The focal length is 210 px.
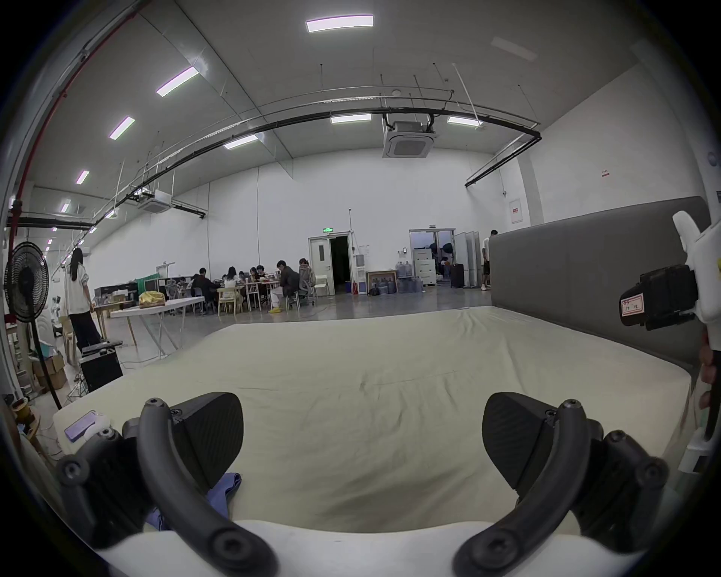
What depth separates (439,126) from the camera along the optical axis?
17.530ft

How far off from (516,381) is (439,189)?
8012mm

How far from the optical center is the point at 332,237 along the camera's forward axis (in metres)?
7.186

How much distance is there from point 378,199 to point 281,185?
3.647 m

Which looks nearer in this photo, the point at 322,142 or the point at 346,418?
the point at 346,418

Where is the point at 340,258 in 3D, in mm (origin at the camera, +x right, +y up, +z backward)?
(-736, 1093, -7555)

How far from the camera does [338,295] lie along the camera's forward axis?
729.4 centimetres

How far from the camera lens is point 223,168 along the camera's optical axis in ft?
20.756

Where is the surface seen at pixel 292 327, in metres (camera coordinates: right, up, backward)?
(-0.438, -0.243, -1.324)

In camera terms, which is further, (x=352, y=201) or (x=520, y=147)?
(x=352, y=201)

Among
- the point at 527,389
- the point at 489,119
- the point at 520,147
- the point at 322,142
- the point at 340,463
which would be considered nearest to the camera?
the point at 340,463

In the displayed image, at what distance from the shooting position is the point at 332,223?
7.138 metres

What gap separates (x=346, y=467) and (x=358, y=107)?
6.539 m

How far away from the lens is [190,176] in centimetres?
592.7

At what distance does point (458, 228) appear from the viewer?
7109 mm

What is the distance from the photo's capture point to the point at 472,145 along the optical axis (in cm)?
623.1

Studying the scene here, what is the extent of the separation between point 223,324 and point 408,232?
620.7 cm

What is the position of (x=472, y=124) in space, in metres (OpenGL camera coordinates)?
(3.520, 5.170, -4.791)

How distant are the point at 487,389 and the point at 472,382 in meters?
0.056

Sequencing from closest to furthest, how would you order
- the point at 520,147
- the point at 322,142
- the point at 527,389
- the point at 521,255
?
the point at 527,389, the point at 521,255, the point at 520,147, the point at 322,142

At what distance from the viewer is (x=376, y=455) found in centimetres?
30.8

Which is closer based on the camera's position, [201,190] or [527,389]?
[527,389]

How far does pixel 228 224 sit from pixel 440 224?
803.1 centimetres
